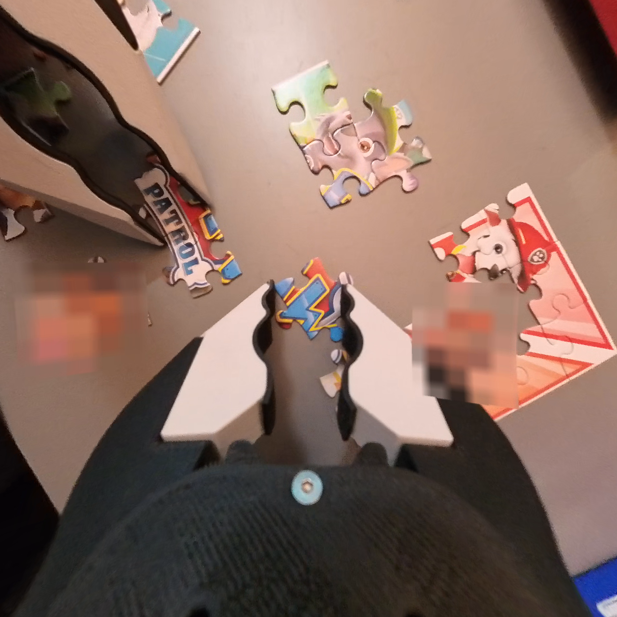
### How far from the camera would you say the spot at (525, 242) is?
15.5 centimetres

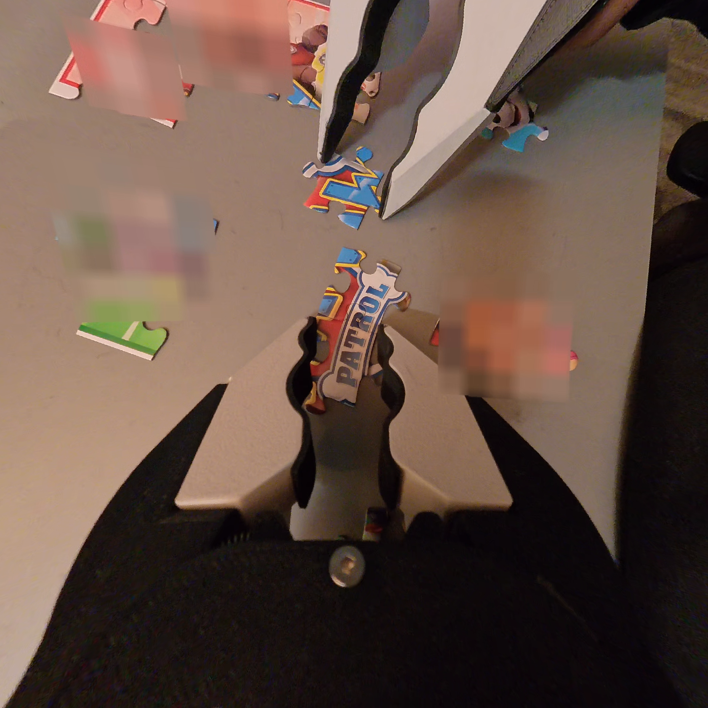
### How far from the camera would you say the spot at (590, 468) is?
15.2 centimetres

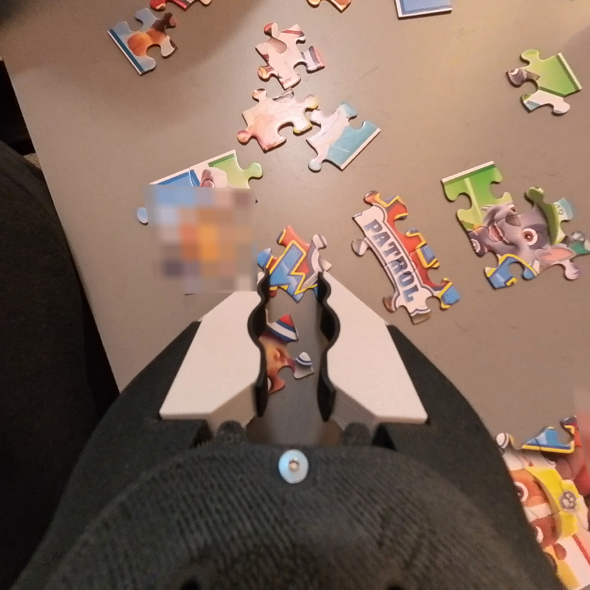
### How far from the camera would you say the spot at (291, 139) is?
16.7 centimetres

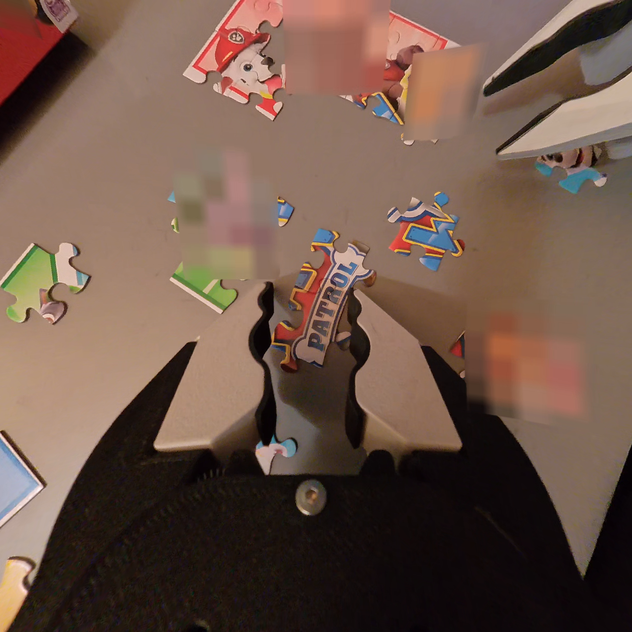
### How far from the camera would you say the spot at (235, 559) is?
4.3 centimetres

